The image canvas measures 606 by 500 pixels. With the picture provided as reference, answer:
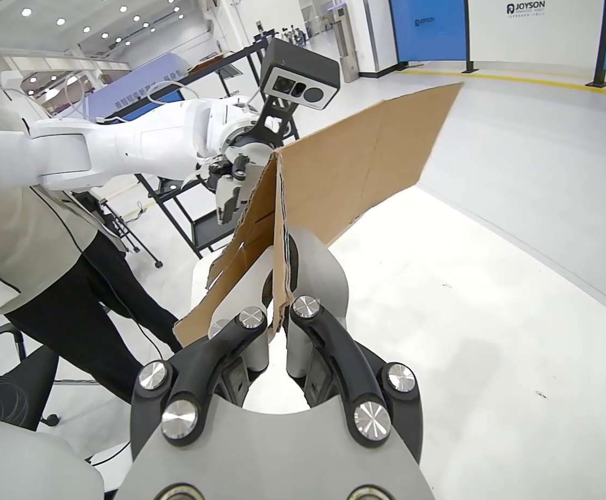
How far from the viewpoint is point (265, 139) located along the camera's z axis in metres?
0.278

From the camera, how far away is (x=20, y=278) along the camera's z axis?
582mm

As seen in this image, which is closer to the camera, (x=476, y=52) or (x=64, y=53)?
(x=476, y=52)

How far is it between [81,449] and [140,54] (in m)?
6.147

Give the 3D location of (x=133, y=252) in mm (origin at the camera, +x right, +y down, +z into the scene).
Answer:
(-1678, 44, 2427)

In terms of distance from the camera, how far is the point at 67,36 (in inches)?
156.37

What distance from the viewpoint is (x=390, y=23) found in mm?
3323

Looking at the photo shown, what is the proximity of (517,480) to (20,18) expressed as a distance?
22.460 ft

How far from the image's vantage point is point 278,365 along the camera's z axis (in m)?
0.404

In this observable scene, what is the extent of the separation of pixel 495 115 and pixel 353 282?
2.349 metres

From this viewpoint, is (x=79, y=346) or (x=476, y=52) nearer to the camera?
(x=79, y=346)

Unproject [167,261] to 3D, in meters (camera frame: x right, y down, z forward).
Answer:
(-1.149, 0.110, 2.088)

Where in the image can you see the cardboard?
(360, 169)

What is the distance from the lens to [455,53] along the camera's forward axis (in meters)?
2.808

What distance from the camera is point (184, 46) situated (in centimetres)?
454.0

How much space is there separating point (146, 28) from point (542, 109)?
614.1 centimetres

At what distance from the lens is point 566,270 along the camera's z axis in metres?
1.016

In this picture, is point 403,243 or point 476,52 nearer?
point 403,243
